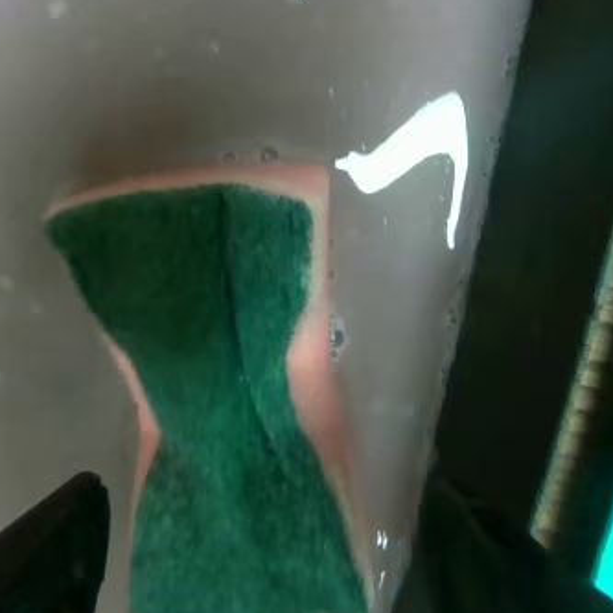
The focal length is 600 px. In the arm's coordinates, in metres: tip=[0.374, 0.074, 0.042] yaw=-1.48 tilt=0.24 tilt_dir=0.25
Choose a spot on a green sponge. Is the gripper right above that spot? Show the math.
Green sponge: at (188, 256)
Going straight down, the gripper lands at: (261, 477)
Gap right in the image ≈ -0.013 m
Gap up in the image ≈ 0.038 m
Image right, in the arm's axes = (cos(yaw), sin(yaw)) = (cos(-1.48), sin(-1.48)) = (0.091, -0.996)
Image up, in the arm's axes = (-sin(yaw), cos(yaw)) = (0.996, 0.091)
Move = gap right × image right + gap up × image up = -0.013 × (0.091, -0.996) + 0.038 × (0.996, 0.091) = (0.037, 0.016) m
Target = tip + move = (0.374, 0.074) + (0.037, 0.016) = (0.411, 0.090) m
Distance to move = √(0.037² + 0.016²) = 0.040 m
Lined up (within 0.02 m)? 0.040 ≥ 0.02, so no
